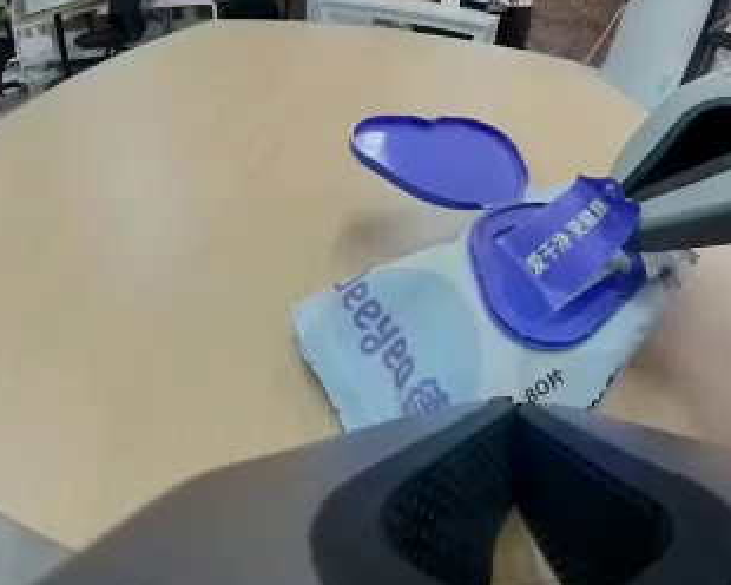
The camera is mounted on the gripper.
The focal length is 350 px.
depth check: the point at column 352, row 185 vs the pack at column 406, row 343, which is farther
point at column 352, row 185
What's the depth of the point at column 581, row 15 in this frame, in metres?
2.540
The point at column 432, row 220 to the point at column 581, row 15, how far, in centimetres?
418.2
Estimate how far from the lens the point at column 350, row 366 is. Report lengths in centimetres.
15.3
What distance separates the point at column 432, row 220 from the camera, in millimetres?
245
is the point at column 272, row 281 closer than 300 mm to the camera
yes
